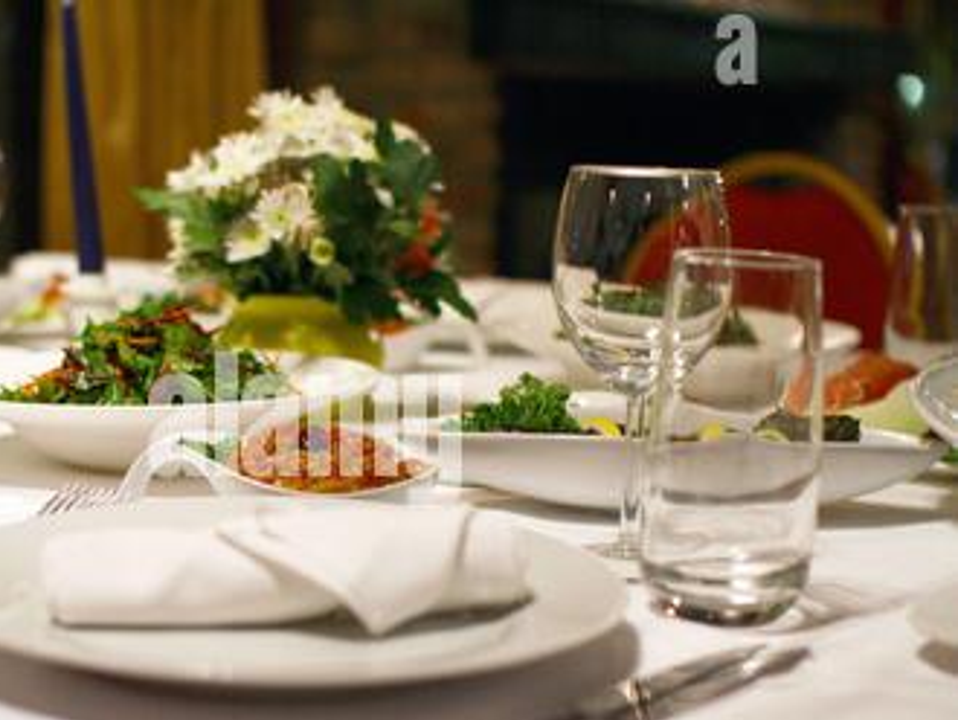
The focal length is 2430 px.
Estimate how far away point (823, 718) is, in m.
0.911
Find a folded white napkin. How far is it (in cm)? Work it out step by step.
Location: (291, 570)
Endpoints: (42, 576), (523, 553)
Size in pixels = √((523 − 42)² + (576 − 553)²) = 482 px
Physical size ≈ 18.2 cm
Depth = focal length × physical size ÷ size in pixels = 2430 × 18.2 ÷ 482 = 91.8 cm
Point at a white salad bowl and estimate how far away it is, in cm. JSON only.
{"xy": [129, 422], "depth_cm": 126.3}
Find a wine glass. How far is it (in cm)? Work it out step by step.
Location: (628, 285)
Endpoints: (611, 555), (634, 166)
Size in pixels = √((634 − 611)² + (555 − 166)²) = 390 px
Physical size ≈ 18.2 cm
Depth = focal length × physical size ÷ size in pixels = 2430 × 18.2 ÷ 390 = 113.4 cm
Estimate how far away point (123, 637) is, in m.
0.910
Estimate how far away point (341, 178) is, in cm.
159.5
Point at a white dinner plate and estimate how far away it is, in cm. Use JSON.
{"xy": [259, 657], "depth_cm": 90.0}
